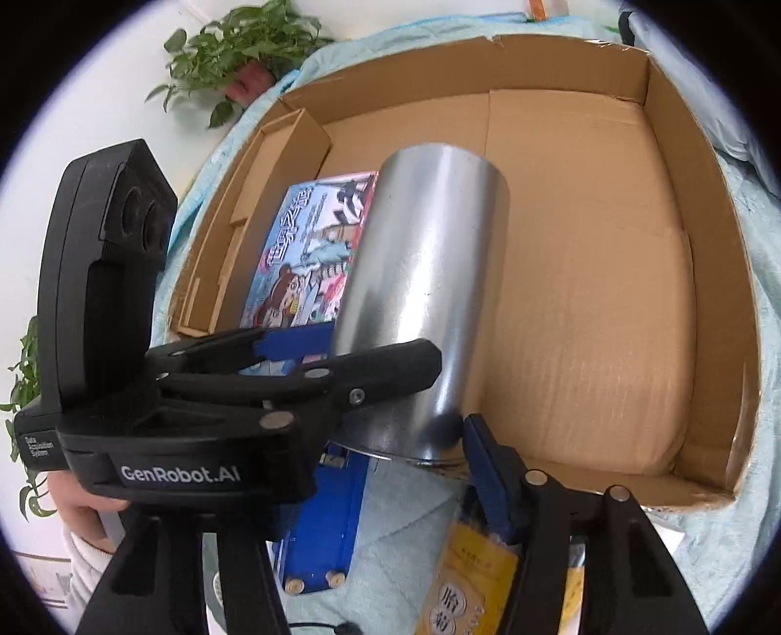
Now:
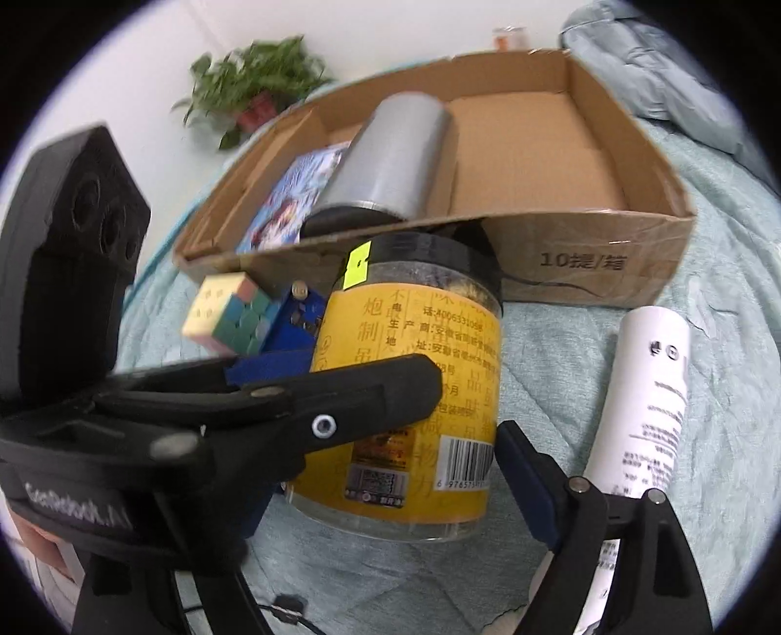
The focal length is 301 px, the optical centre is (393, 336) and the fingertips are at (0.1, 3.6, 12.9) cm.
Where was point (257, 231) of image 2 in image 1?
[257, 313]
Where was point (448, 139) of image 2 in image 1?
[497, 216]
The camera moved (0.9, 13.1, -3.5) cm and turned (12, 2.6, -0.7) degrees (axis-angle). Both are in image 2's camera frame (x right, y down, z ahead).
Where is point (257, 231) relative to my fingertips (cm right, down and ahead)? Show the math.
Match in image 1: (257, 313)
Lens distortion: too large to triangulate
Depth ≈ 26.0 cm
Right of the camera ≈ -13.4 cm
Down from the camera ≈ -10.4 cm
From the fingertips = (right, down, depth) - fingertips = (-13.4, -10.4, 26.0) - (0.1, 3.6, 12.9) = (-13.5, -14.0, 13.1) cm
Between the fingers? no
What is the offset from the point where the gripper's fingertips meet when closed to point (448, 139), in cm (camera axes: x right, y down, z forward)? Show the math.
Match in image 1: (497, 216)
Lens distortion: too large to triangulate
Depth ≈ 19.3 cm
Right of the camera ≈ 4.2 cm
Down from the camera ≈ -15.3 cm
From the fingertips = (right, down, depth) - fingertips = (4.2, -15.3, 19.3) - (0.1, 3.6, 12.9) = (4.1, -18.9, 6.4) cm
Between the fingers? no
